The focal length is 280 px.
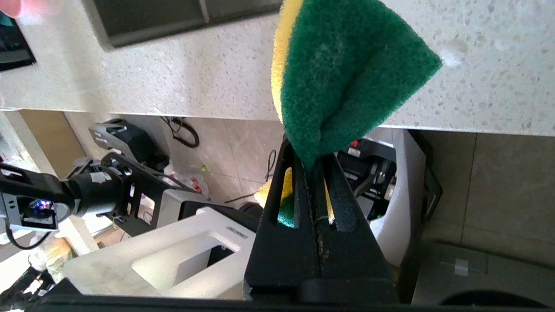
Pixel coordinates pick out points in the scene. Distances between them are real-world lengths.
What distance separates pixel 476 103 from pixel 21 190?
618 mm

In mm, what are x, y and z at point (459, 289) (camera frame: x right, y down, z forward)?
(621, 450, 947)

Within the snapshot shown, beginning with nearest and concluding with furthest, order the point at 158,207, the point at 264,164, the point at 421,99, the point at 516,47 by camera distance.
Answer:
the point at 516,47 < the point at 421,99 < the point at 158,207 < the point at 264,164

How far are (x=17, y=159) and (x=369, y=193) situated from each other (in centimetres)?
137.7

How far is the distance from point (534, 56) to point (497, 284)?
109.6 cm

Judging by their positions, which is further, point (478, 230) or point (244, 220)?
point (478, 230)

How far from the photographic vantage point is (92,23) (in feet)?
1.357

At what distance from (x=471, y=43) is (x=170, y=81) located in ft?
1.084

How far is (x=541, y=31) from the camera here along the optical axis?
6.48 inches

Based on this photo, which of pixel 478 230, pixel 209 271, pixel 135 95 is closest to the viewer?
pixel 209 271

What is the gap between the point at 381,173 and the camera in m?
1.034

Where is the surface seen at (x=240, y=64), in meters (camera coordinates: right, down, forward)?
(-0.040, -0.099, 0.294)

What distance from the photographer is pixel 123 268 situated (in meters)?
0.311

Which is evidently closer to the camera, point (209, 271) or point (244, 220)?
point (209, 271)

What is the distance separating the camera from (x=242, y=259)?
390 millimetres

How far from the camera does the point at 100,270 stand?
0.299 metres

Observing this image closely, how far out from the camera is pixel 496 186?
0.964m

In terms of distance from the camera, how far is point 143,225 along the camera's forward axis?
58.9cm

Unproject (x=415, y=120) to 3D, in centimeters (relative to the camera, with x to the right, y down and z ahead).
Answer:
(11.2, -3.1, 22.6)

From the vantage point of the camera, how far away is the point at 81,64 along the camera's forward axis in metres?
0.484

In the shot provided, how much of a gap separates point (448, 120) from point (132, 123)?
7.538ft

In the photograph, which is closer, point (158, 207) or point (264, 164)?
point (158, 207)

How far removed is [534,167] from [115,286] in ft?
3.796
